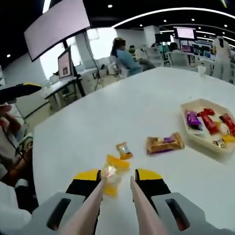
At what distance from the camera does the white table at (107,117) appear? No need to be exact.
34 centimetres
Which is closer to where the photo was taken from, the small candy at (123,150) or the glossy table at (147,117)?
the small candy
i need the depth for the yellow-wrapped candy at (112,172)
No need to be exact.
17 centimetres
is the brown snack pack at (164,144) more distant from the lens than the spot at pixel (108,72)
no
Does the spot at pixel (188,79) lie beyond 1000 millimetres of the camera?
no
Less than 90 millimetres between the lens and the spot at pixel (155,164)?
no
